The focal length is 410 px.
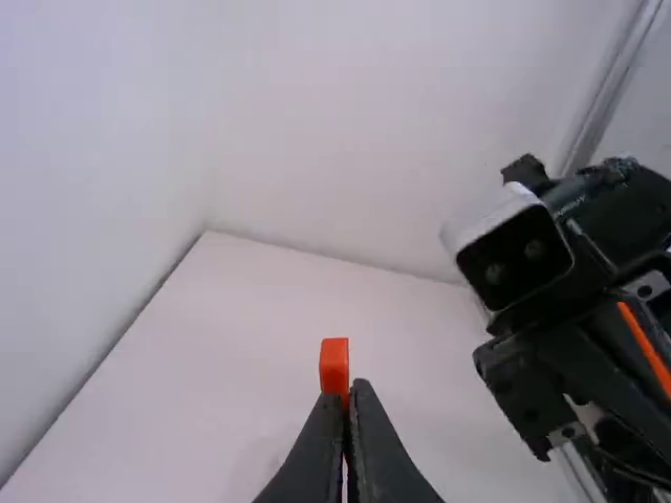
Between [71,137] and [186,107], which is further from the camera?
[186,107]

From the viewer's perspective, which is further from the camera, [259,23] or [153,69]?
[259,23]

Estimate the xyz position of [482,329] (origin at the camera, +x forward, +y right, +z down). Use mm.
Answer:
(877, 297, 159)

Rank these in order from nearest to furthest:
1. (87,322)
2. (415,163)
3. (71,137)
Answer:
(71,137) → (87,322) → (415,163)

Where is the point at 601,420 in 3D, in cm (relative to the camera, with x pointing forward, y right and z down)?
(17.0, 10.8, 6.9)

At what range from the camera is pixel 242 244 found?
0.987m

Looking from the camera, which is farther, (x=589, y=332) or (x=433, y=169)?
(x=433, y=169)

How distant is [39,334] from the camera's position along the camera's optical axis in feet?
1.440

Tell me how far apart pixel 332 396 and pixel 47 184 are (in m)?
0.457

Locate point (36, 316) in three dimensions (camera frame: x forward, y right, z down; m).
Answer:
(0.428, -0.326, 0.065)

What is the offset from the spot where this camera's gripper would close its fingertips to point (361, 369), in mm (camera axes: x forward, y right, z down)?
(582, 27, 154)

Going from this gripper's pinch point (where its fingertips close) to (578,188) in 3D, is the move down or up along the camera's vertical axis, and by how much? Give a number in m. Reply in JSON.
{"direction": "up", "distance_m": 0.061}

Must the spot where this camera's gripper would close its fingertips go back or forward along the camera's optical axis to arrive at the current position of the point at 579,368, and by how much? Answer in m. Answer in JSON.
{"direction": "forward", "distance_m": 0.060}

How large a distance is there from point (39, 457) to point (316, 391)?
335 millimetres

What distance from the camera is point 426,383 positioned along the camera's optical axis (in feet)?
2.227

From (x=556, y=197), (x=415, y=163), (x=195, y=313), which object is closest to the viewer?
(x=556, y=197)

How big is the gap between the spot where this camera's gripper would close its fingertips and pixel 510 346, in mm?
117

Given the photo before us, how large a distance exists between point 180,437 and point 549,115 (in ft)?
3.005

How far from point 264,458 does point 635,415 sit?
452 mm

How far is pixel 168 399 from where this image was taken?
53.7 centimetres

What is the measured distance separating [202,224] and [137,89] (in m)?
0.467

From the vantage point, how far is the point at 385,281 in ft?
3.224

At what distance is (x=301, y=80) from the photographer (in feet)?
2.783

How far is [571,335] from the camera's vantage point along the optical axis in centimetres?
16.6

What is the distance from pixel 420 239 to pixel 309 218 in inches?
10.95

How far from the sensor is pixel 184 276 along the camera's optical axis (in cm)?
81.1

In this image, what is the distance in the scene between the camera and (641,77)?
31.53 inches
